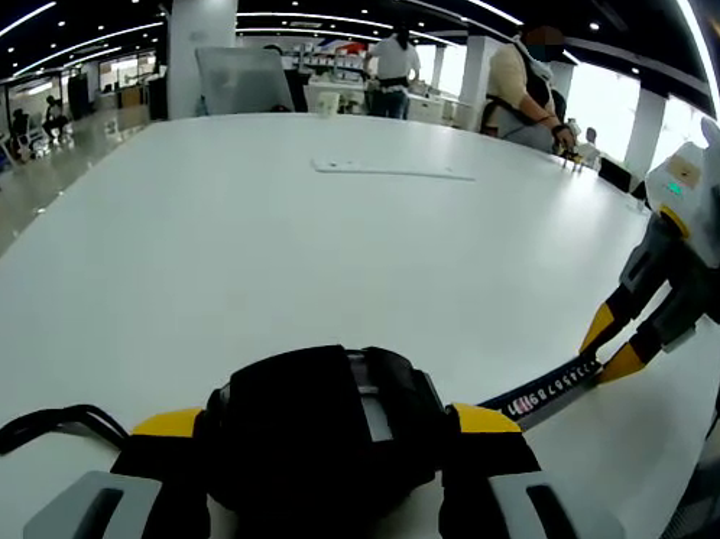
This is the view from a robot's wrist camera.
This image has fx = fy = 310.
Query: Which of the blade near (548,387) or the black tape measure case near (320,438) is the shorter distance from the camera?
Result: The black tape measure case.
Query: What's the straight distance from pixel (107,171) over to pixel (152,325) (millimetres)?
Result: 453 millimetres.
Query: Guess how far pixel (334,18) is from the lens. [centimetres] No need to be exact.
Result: 453 centimetres.
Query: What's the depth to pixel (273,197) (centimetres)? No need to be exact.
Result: 37 centimetres.
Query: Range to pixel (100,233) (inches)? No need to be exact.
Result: 10 inches.
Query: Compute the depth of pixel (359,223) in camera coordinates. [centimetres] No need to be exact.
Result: 34 centimetres.
